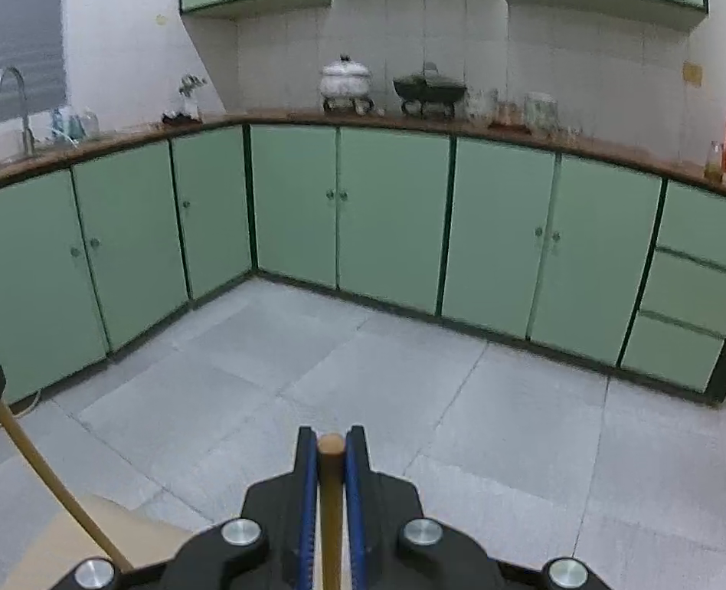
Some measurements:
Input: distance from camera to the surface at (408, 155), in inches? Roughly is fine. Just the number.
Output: 65
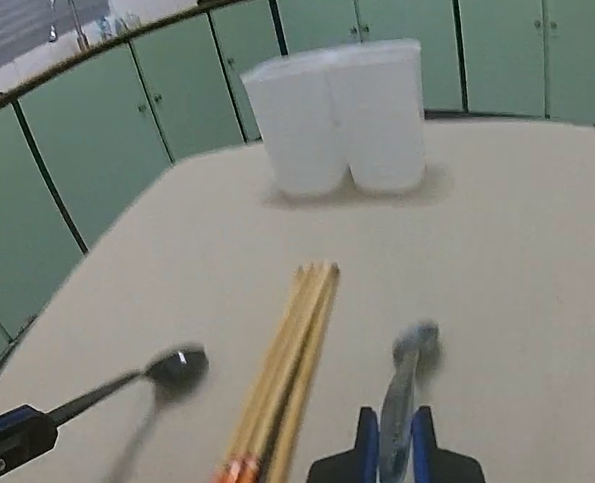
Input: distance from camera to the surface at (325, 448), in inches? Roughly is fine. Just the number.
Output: 8
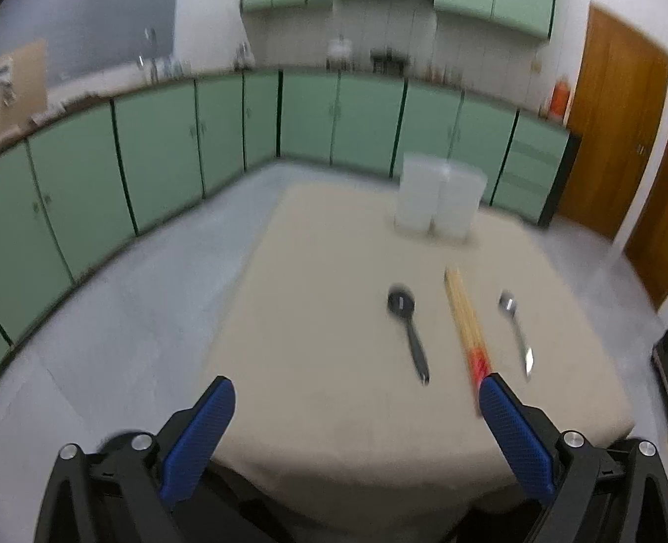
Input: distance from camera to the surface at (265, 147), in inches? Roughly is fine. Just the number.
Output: 84
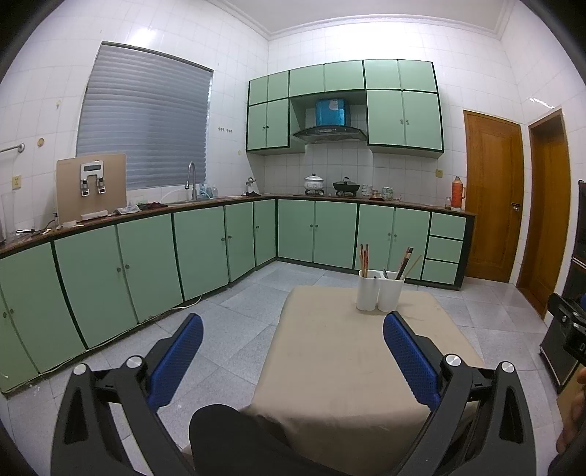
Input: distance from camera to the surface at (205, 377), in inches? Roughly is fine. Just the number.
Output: 37
